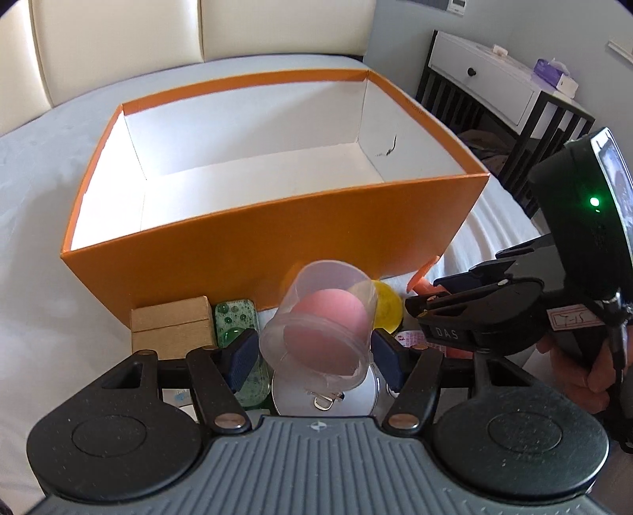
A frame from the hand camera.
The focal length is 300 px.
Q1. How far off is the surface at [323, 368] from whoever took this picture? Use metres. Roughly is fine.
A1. 0.14

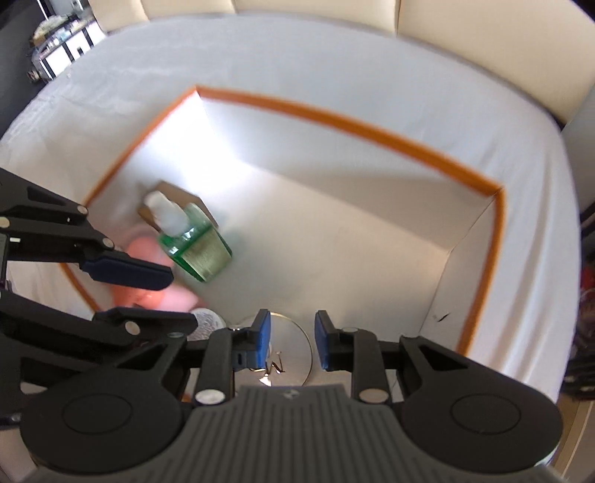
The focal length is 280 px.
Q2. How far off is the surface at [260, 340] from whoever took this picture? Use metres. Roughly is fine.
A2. 0.10

